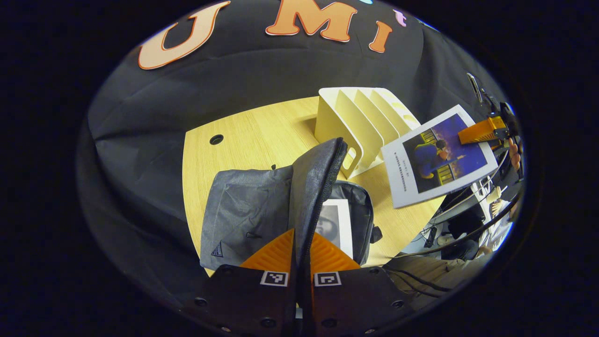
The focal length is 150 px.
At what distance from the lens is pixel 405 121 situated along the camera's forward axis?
399 mm

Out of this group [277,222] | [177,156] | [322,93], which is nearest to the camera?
[277,222]

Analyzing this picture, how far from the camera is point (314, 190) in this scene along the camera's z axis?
0.12 m

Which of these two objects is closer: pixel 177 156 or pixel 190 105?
pixel 190 105

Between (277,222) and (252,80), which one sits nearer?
(277,222)

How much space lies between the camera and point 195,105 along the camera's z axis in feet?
1.42

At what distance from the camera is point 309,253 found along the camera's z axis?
94mm

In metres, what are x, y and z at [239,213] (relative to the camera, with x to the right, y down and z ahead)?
(-0.134, 0.109, 0.310)

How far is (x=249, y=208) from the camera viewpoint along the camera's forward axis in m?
0.32

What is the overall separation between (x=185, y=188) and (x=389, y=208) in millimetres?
636

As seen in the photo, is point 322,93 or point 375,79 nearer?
point 322,93

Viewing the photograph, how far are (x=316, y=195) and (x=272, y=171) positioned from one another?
0.28 metres

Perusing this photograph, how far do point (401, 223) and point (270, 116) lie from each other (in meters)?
0.67

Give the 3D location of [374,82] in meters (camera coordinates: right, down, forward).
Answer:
(0.414, -0.547, 0.597)

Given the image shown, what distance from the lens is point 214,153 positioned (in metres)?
0.46

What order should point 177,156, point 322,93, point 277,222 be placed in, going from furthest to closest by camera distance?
1. point 177,156
2. point 322,93
3. point 277,222

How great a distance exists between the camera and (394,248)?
0.31 meters

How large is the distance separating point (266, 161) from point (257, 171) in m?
0.07

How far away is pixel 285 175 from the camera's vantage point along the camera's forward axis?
1.226ft

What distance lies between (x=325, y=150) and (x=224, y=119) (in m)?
0.61

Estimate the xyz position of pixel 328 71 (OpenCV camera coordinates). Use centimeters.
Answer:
(14.8, -54.8, 56.3)

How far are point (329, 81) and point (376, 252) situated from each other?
32.75 inches

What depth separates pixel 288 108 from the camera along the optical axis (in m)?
0.63
